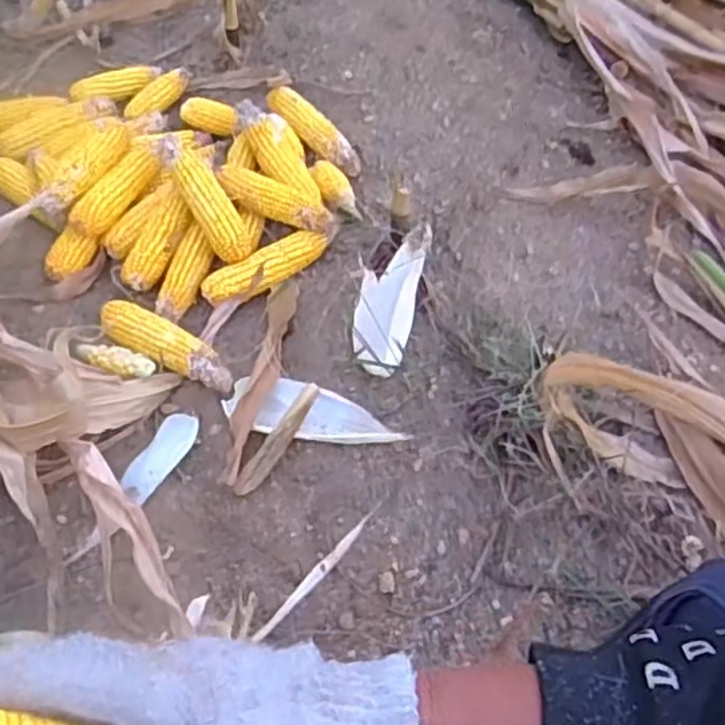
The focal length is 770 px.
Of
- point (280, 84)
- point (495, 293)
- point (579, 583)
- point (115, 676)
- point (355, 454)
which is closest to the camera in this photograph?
point (115, 676)

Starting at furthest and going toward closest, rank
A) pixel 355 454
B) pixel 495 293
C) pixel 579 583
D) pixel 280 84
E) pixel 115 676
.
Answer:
pixel 280 84, pixel 495 293, pixel 355 454, pixel 579 583, pixel 115 676

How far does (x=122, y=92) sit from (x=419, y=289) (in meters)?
0.545

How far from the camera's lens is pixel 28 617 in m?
0.804

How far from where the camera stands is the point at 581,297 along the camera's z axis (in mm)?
988

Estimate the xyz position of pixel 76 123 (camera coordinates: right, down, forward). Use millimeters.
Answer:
(-413, -345, 1117)

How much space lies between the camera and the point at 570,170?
1163 mm

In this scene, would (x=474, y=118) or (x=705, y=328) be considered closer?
(x=705, y=328)

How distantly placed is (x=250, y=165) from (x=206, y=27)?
34.6 centimetres

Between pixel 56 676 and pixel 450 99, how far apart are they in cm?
104.2

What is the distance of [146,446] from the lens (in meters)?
0.901

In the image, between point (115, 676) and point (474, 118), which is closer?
point (115, 676)

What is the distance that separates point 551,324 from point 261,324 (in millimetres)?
363

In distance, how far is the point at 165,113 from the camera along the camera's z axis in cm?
113.0

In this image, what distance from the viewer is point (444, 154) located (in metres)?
1.083

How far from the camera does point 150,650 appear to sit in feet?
0.963

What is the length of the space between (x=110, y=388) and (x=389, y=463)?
1.086 ft

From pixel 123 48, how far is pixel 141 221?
0.411m

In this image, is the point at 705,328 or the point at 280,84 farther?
the point at 280,84

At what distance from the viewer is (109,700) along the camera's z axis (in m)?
0.283

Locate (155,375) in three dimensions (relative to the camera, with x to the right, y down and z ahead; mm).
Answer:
(-253, 16, 945)

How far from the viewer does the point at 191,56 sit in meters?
1.192

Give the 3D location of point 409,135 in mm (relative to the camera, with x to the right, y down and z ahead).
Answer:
(67, -322, 1097)
